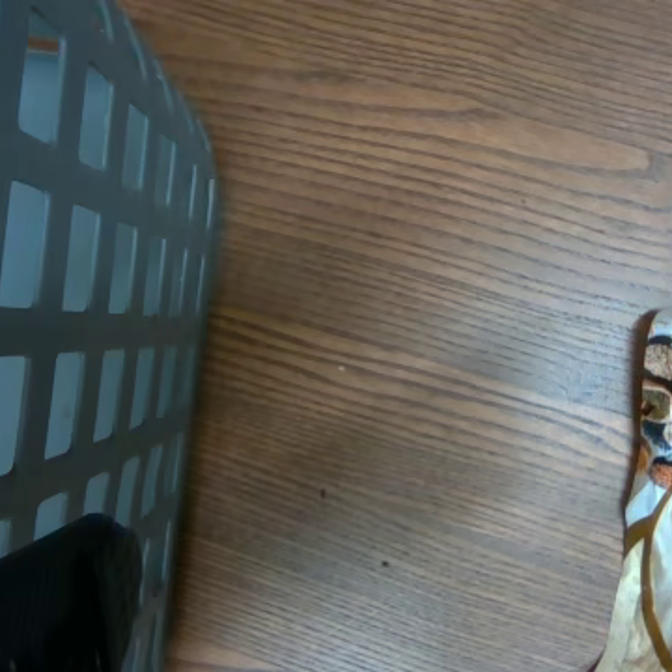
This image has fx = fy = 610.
**Question:** Describe the move, relative to the hand, that would put the fingertips at the grey basket at <2, 111>.
(A) right 8cm, up 6cm, forward 6cm
(B) left 8cm, up 6cm, forward 6cm
(C) left 8cm, down 6cm, forward 6cm
(D) right 8cm, down 6cm, forward 6cm
**Answer:** B

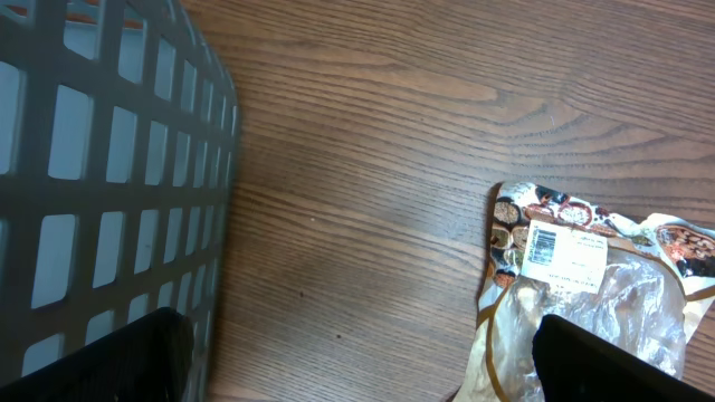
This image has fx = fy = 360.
**Question:** Describe the move, relative to the hand, that would put the fingertips at the grey basket at <120, 124>.
(A) left 9cm, up 4cm, forward 6cm
(B) right 9cm, up 4cm, forward 6cm
(C) left 9cm, down 4cm, forward 6cm
(D) right 9cm, down 4cm, forward 6cm
**Answer:** A

